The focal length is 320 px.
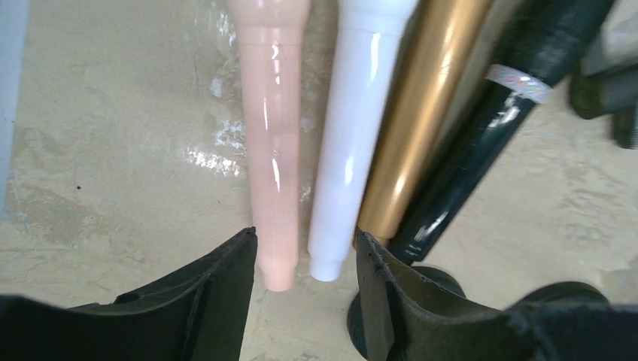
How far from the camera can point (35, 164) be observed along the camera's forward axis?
8.48 inches

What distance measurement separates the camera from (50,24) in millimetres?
186

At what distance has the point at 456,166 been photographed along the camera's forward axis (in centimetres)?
20.9

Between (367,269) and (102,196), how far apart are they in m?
0.211

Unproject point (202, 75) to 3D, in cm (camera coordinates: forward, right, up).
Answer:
(20.3, -7.7, 6.8)

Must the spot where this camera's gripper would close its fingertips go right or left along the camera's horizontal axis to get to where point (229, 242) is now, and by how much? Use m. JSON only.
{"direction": "left", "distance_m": 0.028}

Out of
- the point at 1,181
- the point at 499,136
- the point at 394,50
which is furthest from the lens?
the point at 1,181

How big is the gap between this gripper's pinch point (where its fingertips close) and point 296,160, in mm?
68

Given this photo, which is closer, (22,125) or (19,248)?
(22,125)

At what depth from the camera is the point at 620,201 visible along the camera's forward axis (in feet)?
0.879

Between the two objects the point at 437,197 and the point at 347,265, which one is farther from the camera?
the point at 347,265

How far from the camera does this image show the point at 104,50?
193 millimetres

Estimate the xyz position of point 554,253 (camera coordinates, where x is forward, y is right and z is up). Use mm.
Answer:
(283, 204, -62)

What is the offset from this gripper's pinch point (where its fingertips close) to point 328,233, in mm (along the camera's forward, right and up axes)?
(70, 11, -10)

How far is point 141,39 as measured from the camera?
0.632ft

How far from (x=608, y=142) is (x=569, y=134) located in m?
0.035

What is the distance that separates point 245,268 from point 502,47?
0.191m

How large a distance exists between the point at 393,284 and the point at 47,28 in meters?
0.237

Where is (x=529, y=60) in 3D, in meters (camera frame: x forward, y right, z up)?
(0.180, 0.115, 0.069)

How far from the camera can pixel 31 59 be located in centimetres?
19.2

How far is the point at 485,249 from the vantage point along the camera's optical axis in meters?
0.275

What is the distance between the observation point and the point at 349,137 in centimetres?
19.1

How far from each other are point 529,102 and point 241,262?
0.601 feet

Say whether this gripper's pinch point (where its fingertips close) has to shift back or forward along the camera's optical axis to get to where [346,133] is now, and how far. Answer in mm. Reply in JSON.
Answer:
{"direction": "forward", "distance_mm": 42}

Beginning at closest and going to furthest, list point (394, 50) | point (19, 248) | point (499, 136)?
point (394, 50), point (499, 136), point (19, 248)

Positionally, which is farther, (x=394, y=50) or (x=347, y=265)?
(x=347, y=265)

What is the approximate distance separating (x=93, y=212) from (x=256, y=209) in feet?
0.407
